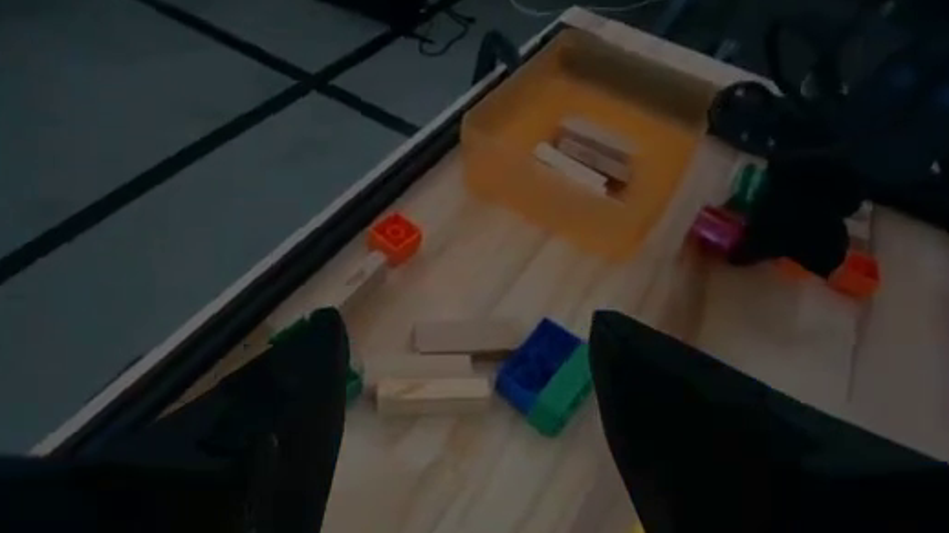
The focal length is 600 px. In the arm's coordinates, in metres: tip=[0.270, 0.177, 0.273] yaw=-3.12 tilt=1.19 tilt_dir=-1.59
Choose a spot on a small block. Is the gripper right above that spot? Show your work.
Small block: pixel (422, 396)
Where the gripper would land: below the image
Error right in the image ≈ 0.014 m
Error up in the image ≈ 0.147 m
Image right, in the arm's axes = (cos(yaw), sin(yaw)) = (cos(-3.12), sin(-3.12)) = (-1.000, -0.022)
Image up, in the arm's axes = (-sin(yaw), cos(yaw)) = (0.022, -1.000)
Move = error right · image right + error up · image up = 0.014 · (-1.000, -0.022) + 0.147 · (0.022, -1.000) = (-0.011, -0.147) m
Goal = tip + move = (0.270, 0.177) + (-0.011, -0.147) = (0.259, 0.030) m
Length of the move = √((-0.011)² + (-0.147)²) = 0.147 m
Lined up (within 0.02 m)? 0.147 ≥ 0.02, so no
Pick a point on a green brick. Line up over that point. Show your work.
Green brick: pixel (563, 392)
Where the gripper would land: below the image
Error right in the image ≈ 0.104 m
Error up in the image ≈ 0.148 m
Image right, in the arm's axes = (cos(yaw), sin(yaw)) = (cos(-3.12), sin(-3.12)) = (-1.000, -0.022)
Image up, in the arm's axes = (-sin(yaw), cos(yaw)) = (0.022, -1.000)
Move = error right · image right + error up · image up = 0.104 · (-1.000, -0.022) + 0.148 · (0.022, -1.000) = (-0.101, -0.150) m
Goal = tip + move = (0.270, 0.177) + (-0.101, -0.150) = (0.169, 0.027) m
Length of the move = √((-0.101)² + (-0.150)²) = 0.181 m
Lined up before moving (within 0.02 m)? 0.181 ≥ 0.02, so no
